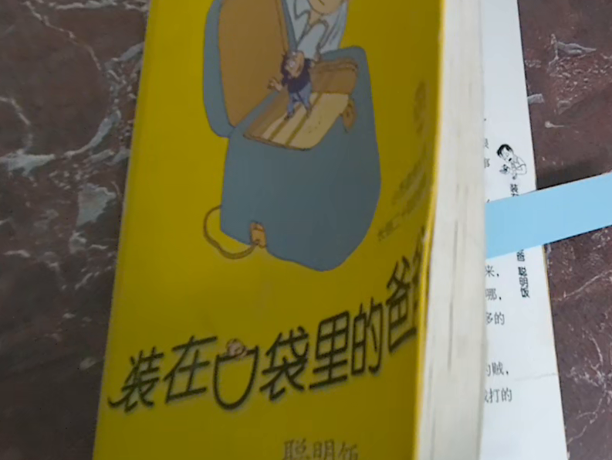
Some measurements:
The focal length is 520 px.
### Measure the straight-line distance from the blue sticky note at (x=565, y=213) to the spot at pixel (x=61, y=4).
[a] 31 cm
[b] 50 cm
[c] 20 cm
[c] 20 cm

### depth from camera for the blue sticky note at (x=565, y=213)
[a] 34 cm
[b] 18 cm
[b] 18 cm

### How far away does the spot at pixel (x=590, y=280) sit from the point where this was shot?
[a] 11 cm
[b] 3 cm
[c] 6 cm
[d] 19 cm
[d] 19 cm

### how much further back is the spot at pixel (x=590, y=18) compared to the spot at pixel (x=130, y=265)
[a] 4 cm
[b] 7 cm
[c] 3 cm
[a] 4 cm

